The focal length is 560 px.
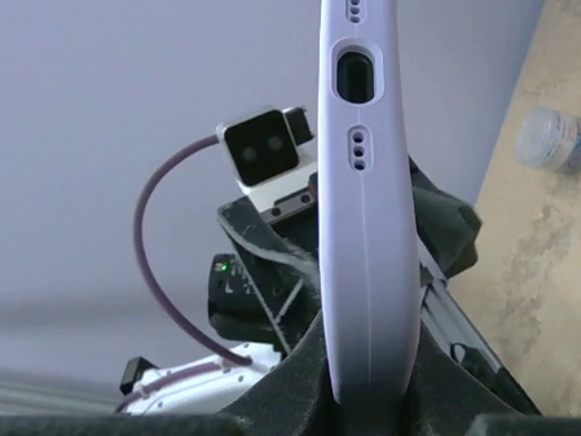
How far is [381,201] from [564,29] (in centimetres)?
63.9

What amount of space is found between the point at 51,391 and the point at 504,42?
787mm

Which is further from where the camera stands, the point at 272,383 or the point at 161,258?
the point at 161,258

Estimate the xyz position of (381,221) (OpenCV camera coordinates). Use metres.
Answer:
(0.013, 0.001, 0.078)

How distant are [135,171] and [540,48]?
52.6 centimetres

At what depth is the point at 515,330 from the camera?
1.835ft

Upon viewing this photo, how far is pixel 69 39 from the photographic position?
0.71 metres

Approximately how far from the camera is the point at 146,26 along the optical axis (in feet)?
2.34

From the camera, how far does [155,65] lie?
0.72 metres

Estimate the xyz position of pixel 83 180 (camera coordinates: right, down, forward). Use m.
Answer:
(-0.257, -0.046, 0.760)

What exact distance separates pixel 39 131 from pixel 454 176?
1.748 feet

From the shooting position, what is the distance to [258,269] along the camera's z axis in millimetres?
321

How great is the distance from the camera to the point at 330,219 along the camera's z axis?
3.15 inches

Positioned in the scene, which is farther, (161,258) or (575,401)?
(161,258)

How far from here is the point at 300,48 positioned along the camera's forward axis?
2.365ft

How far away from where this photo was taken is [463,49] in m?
0.72

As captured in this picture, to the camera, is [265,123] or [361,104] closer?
[361,104]

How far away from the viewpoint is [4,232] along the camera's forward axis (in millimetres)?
778

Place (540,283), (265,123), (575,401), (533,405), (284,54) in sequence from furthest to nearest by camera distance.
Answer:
(284,54) > (540,283) > (533,405) > (575,401) > (265,123)

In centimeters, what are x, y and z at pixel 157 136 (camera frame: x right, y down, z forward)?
(-16.3, -10.1, 74.7)

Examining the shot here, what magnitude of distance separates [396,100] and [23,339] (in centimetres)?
84.9

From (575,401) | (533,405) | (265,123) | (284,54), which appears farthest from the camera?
(284,54)

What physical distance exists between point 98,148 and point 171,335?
0.899 ft
